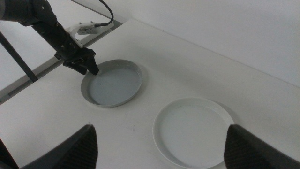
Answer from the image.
### Report the point-to-point distance between the grey bowl near column 113, row 83 and the dark rail near column 19, row 61.
A: 71 cm
B: 117 cm
C: 27 cm
D: 44 cm
C: 27 cm

### The grey bowl near column 113, row 83 width?
A: 18 cm
B: 8 cm
C: 85 cm
D: 39 cm
A: 18 cm

### Where along the depth axis is the grey bowl near column 113, row 83, counting from the camera?
A: 43 cm
B: 90 cm
C: 62 cm
C: 62 cm

### Between the dark rail near column 19, row 61 and the white bowl near column 194, row 131, what's closest to the camera?
A: the white bowl
B: the dark rail
A: the white bowl

